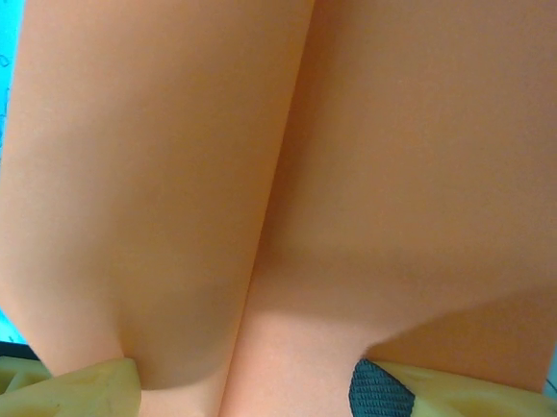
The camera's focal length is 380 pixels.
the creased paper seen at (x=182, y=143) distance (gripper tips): 0.06 m
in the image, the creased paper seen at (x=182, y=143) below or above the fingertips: above
